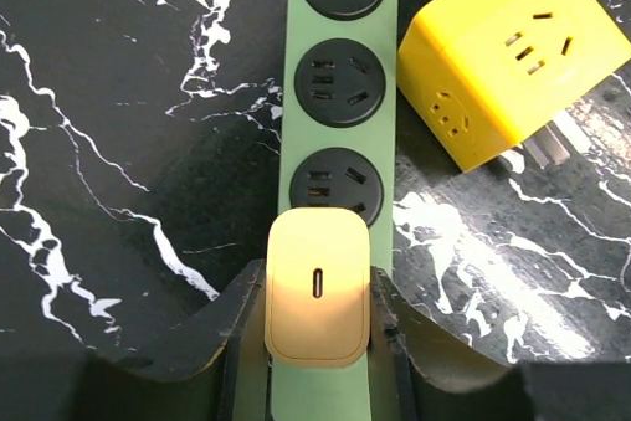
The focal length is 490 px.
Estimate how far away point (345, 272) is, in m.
0.13
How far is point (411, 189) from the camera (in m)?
0.22
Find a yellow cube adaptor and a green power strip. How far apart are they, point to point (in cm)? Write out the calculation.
Yellow cube adaptor: at (502, 52), depth ≈ 16.7 cm
Green power strip: at (317, 401), depth ≈ 18.3 cm
Gap across the image ≈ 14.2 cm
Depth gap = 18.3 - 16.7 = 1.6 cm
Straight-line distance = √(gap across the image² + depth gap²) = √(14.2² + 1.6²) = 14.3 cm
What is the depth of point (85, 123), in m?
0.22
